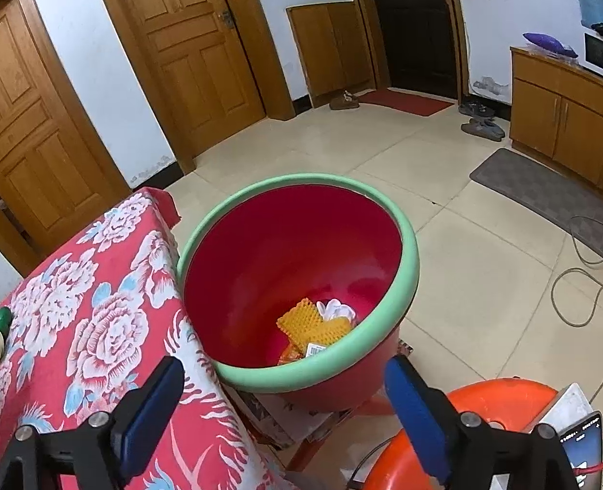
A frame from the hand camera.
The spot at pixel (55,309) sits 27.9 centimeters from the camera.
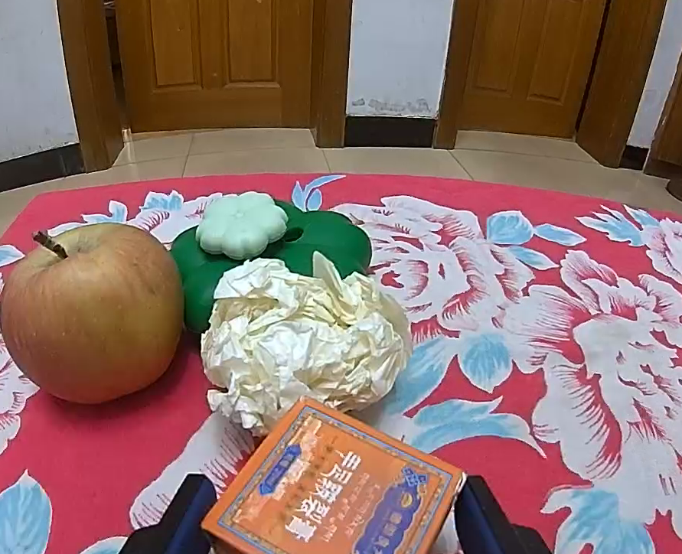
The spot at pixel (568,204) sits 32.1 centimeters from the camera.
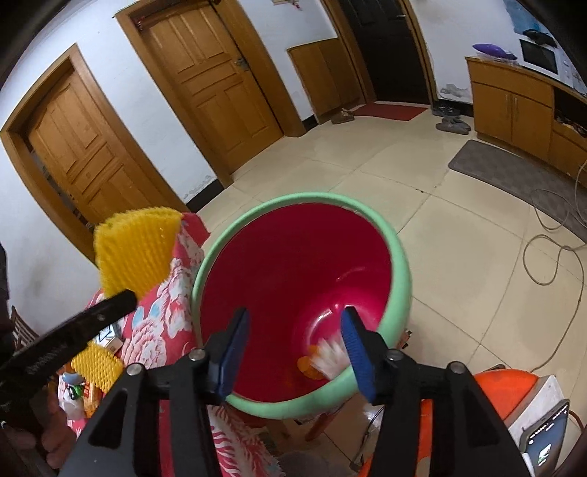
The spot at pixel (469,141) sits 101.3 centimeters from the camera.
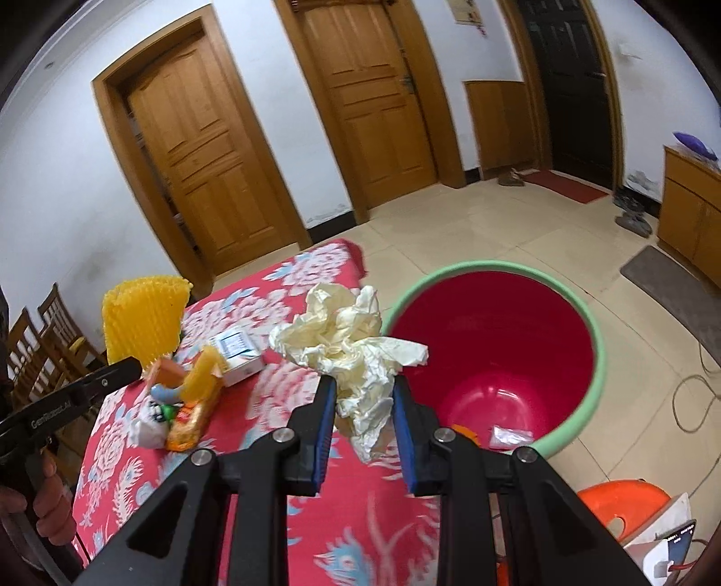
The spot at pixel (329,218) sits 186.9 centimeters from the camera.
